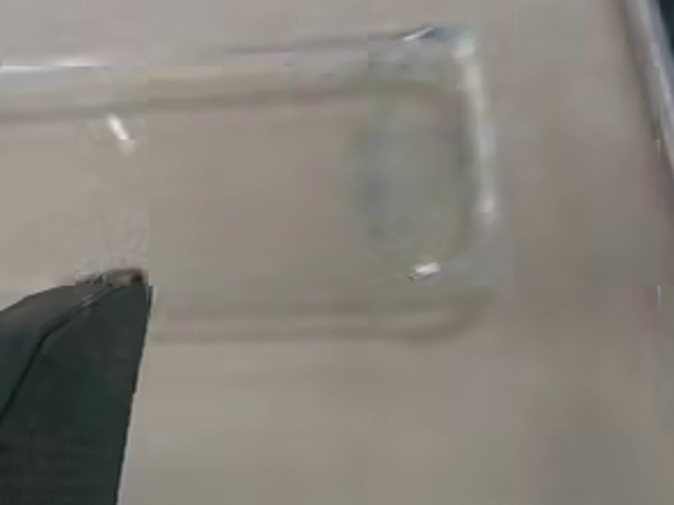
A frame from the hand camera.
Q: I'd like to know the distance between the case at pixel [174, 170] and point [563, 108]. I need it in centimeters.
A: Approx. 7.6 cm.
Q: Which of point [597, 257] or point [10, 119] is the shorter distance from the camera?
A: Point [597, 257].
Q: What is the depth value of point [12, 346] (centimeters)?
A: Approx. 7.4 cm.
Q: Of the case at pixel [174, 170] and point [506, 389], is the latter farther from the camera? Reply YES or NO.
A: NO.
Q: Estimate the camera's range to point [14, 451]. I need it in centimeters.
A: Approx. 6.8 cm.
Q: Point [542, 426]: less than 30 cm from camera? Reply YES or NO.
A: YES.
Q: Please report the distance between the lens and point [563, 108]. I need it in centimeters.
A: Approx. 17.4 cm.
